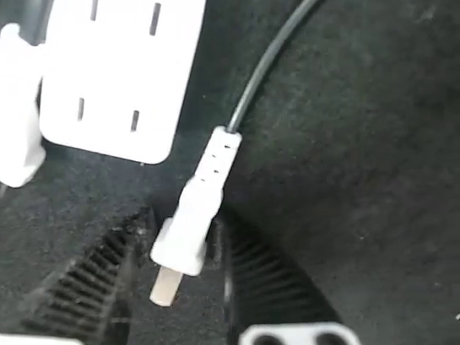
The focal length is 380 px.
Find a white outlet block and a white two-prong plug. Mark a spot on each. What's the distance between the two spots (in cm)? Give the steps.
White outlet block: at (125, 29), depth: about 7.5 cm
White two-prong plug: at (179, 246), depth: about 11.2 cm
Gap in the image plane: about 5.1 cm
Depth gap = 11.2 - 7.5 = 3.7 cm
Straight-line distance = sqrt(gap in the image plane^2 + depth gap^2) = sqrt(5.1^2 + 3.7^2) = 6.3 cm
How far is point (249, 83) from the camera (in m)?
0.098
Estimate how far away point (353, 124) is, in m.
0.102
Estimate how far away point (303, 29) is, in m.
0.092
